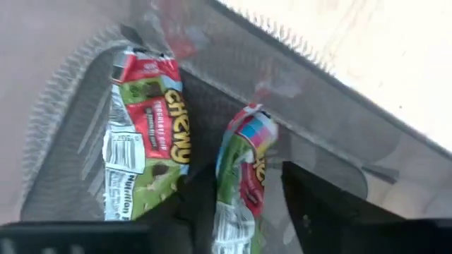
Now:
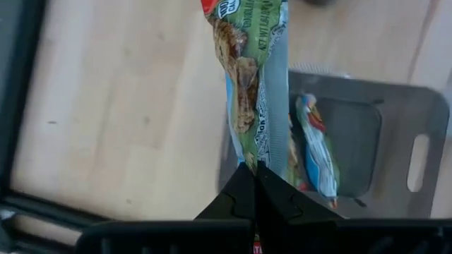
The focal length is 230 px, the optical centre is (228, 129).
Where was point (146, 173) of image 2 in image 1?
out of view
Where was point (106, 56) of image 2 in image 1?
out of view
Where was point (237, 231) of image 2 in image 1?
on the gripper
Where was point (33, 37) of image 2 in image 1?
out of view
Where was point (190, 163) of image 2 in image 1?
out of view
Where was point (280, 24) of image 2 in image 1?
moved
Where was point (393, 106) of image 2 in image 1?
[396, 156]
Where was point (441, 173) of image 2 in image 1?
out of view
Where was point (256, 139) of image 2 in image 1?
moved
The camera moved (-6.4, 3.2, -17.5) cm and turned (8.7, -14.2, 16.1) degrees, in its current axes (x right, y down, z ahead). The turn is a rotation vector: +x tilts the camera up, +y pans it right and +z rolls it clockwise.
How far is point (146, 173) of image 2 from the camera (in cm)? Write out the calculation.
Same point in image 1: out of view, so can't triangulate
Depth ~ 31.5 cm
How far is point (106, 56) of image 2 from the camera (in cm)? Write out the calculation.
Same point in image 1: out of view, so can't triangulate
Depth ~ 31.6 cm
